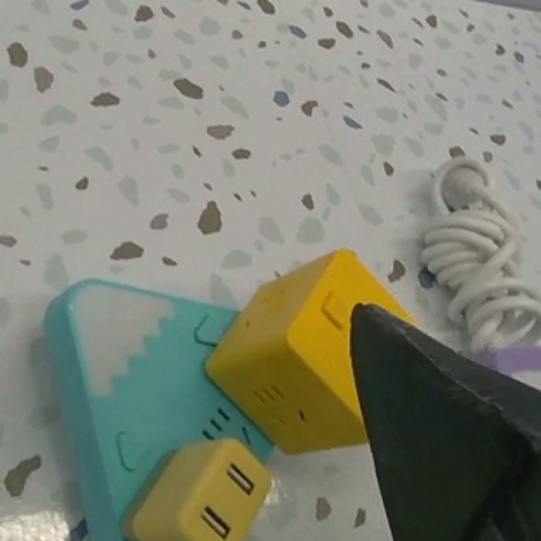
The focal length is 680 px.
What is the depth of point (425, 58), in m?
0.572
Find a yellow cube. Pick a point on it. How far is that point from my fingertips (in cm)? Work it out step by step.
Where the fingertips would meet: at (150, 319), depth: about 14.8 cm
Yellow cube: at (279, 362), depth: about 26.2 cm
Ahead = object depth - fingertip depth = 26.2 - 14.8 = 11.4 cm
Right of the fingertips: about 4.3 cm
Down from the fingertips: about 3.5 cm
Straight-line distance = sqrt(ahead^2 + right^2 + down^2) = sqrt(11.4^2 + 4.3^2 + 3.5^2) = 12.7 cm
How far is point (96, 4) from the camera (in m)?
0.467
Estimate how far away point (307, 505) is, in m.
0.324
